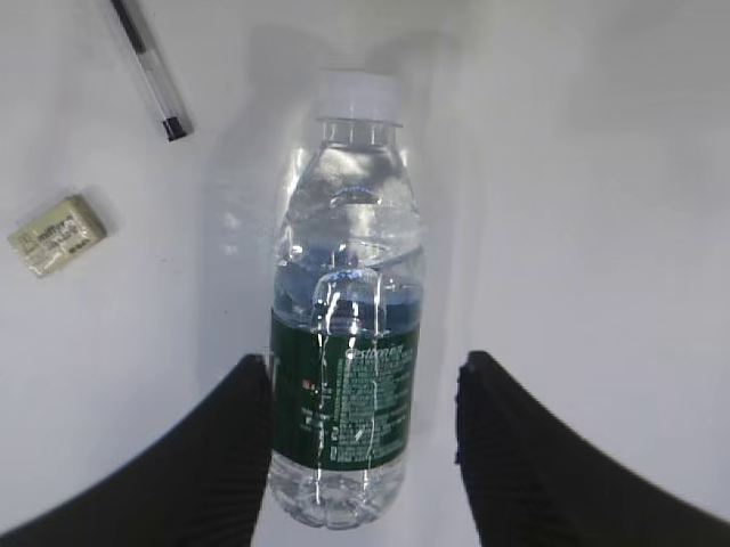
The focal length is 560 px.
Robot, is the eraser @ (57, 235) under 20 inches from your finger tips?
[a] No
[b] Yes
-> [b]
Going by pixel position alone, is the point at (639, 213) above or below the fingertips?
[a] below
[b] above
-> [b]
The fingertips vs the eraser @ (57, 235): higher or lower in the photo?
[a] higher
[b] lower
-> [b]
